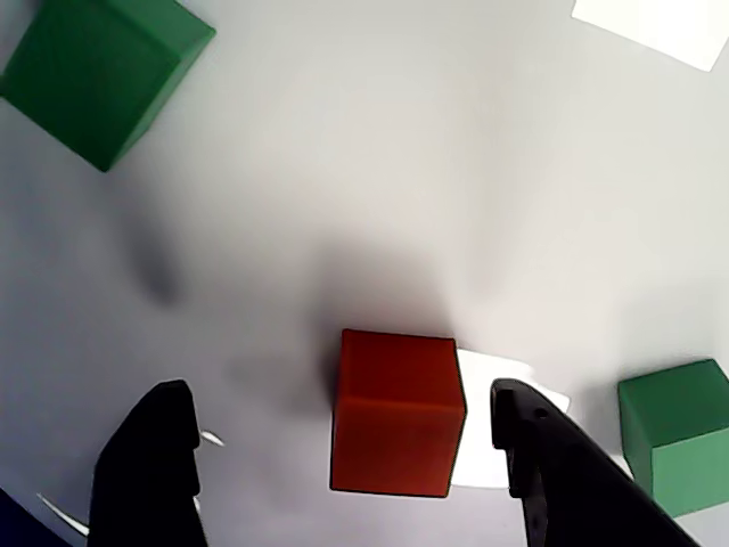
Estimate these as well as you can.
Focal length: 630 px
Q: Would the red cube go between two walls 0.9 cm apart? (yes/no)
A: No
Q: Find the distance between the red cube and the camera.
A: About 10.1 cm
